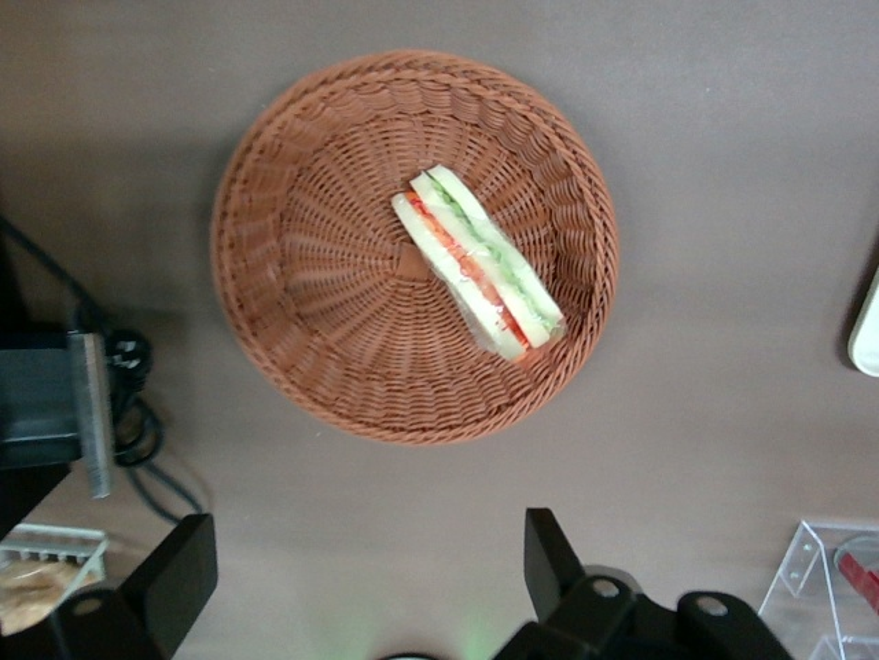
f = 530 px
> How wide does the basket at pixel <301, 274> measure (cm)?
28.8cm
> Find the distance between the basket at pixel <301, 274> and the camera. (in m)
0.431m
